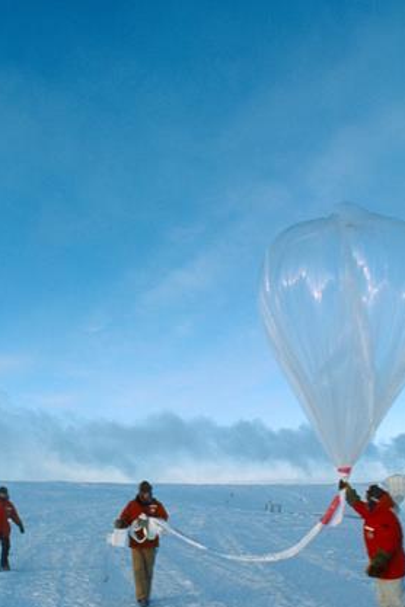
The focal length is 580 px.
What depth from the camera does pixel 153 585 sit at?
31.5 ft

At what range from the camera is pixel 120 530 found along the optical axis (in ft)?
26.5

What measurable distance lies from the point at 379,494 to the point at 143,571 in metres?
3.48

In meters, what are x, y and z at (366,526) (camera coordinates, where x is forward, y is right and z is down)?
(6.23, 1.75, 2.39)

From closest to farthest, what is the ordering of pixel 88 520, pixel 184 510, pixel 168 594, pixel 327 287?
pixel 327 287 < pixel 168 594 < pixel 88 520 < pixel 184 510

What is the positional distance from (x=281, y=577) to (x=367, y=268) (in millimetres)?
6787

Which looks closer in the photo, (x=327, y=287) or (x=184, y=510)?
(x=327, y=287)

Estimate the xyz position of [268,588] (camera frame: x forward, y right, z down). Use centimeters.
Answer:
(962, 112, 483)

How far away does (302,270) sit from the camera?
7.51 meters

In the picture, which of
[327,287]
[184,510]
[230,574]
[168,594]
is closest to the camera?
[327,287]

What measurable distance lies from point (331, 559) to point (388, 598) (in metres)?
8.28

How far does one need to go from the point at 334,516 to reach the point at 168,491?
172ft

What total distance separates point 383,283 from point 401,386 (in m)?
1.29

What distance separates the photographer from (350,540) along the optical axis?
1851 centimetres

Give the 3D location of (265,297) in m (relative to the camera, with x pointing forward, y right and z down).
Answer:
(7.99, 0.84, -0.06)

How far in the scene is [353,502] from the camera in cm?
645

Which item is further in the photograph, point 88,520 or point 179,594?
point 88,520

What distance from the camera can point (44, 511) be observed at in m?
27.1

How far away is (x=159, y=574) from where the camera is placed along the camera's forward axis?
10.9 m

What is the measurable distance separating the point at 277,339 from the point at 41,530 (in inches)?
571

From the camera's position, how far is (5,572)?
10431 millimetres

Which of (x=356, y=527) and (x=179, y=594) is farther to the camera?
(x=356, y=527)

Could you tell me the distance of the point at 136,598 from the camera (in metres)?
8.19
